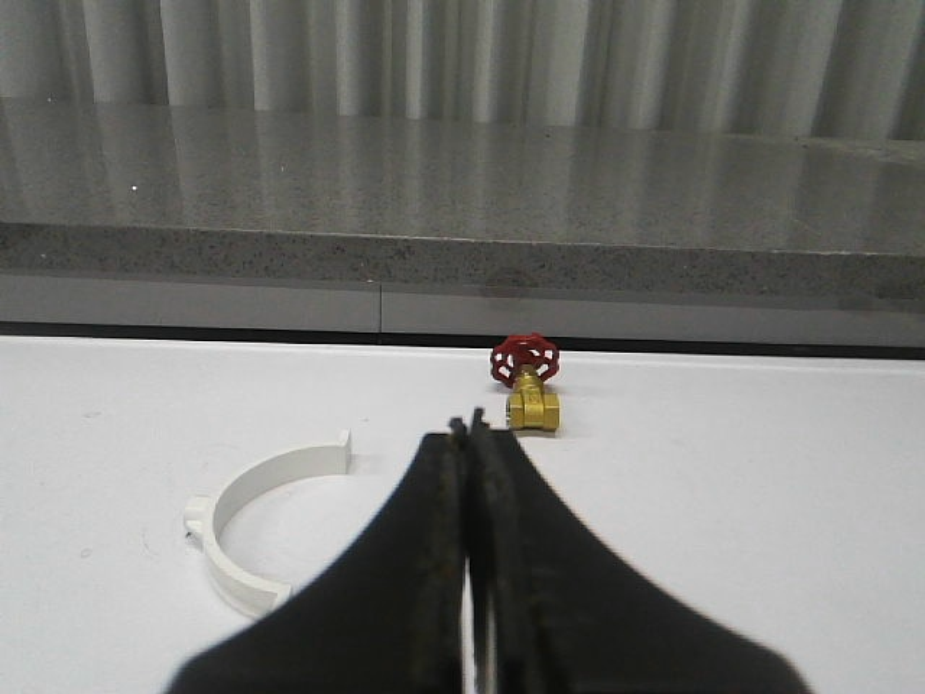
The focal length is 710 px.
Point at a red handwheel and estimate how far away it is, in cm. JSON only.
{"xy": [522, 350], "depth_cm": 52.2}
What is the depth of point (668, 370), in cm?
58.4
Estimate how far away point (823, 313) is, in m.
0.61
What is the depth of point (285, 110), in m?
1.11
